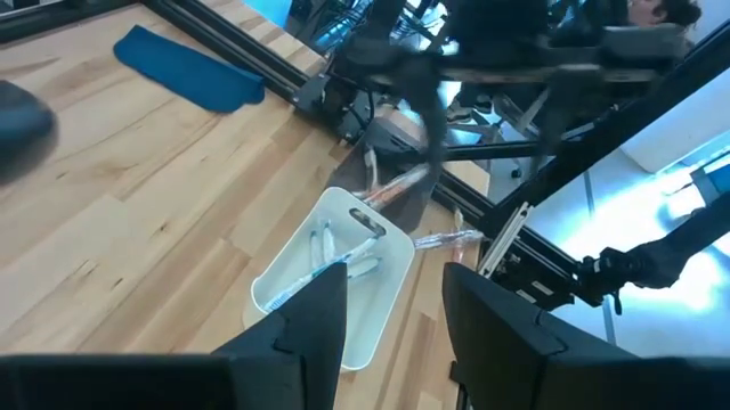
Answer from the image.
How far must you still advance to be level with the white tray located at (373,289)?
Something like 0.331 metres.
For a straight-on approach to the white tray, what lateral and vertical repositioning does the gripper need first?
0.003 metres to the left and 0.215 metres down.
